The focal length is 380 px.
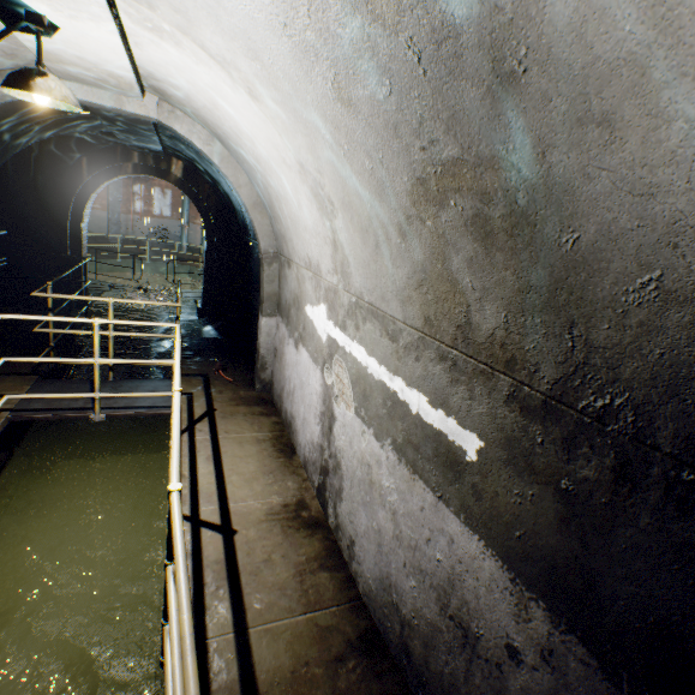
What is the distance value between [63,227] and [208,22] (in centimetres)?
1066

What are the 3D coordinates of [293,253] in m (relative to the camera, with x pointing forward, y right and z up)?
(4.71, -0.67, 1.16)

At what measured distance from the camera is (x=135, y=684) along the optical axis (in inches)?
123

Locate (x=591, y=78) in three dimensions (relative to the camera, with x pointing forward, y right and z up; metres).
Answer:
(0.90, 0.58, 0.64)

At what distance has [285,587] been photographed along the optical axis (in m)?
3.05

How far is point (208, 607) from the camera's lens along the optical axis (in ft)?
9.19

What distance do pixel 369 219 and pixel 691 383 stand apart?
5.81 feet

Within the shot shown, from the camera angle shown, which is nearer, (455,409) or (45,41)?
(455,409)

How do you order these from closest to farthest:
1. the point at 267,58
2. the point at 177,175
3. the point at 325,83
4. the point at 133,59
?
the point at 325,83 → the point at 267,58 → the point at 133,59 → the point at 177,175

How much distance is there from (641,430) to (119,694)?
13.4ft

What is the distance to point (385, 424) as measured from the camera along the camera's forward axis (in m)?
2.78

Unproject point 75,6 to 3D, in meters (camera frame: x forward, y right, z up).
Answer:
(2.29, -1.66, 2.08)

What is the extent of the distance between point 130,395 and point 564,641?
16.4 ft

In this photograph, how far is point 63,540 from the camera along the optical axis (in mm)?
4234

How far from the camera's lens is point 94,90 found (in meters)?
4.21

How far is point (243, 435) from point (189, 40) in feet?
13.2

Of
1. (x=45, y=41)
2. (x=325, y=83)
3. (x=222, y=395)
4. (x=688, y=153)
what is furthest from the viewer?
(x=222, y=395)

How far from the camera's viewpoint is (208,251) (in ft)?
38.8

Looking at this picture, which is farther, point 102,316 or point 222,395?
point 102,316

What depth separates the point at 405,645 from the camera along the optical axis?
258 cm

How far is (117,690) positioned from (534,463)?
3.69 meters

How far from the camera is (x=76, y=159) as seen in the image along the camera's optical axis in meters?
9.44

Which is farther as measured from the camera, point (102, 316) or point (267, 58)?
point (102, 316)
